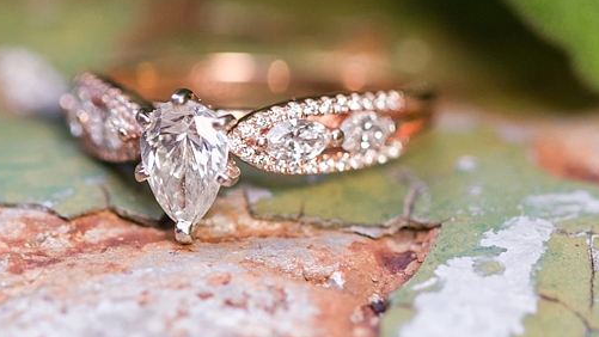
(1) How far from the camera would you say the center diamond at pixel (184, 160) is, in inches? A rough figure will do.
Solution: about 3 inches
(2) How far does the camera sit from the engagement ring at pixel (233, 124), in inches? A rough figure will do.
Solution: about 3 inches
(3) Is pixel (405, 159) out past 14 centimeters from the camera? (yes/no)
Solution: no
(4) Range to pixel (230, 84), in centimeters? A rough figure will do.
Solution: about 11 centimeters
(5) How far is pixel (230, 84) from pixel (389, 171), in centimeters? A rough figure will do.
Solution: about 3 centimeters
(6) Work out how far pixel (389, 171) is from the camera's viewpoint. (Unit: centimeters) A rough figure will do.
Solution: about 9 centimeters
